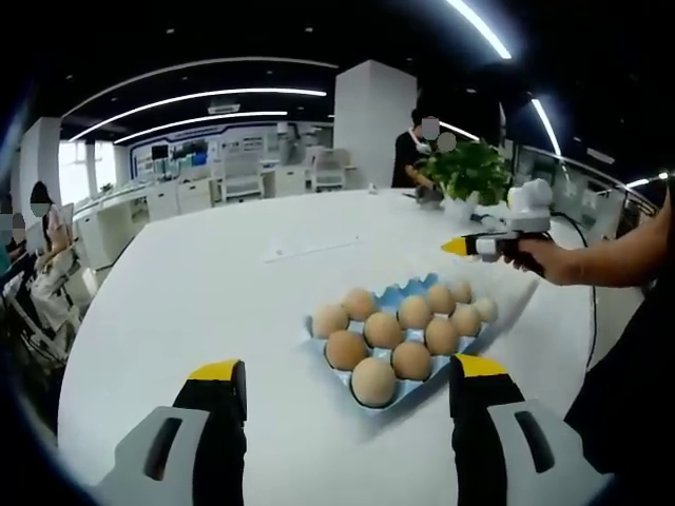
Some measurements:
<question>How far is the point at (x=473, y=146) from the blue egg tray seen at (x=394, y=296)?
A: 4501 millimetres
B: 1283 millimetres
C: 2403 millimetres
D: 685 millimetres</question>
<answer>D</answer>
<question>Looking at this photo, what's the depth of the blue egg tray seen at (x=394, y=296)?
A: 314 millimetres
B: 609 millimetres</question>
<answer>A</answer>
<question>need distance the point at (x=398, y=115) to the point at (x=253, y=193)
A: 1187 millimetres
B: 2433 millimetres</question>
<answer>B</answer>
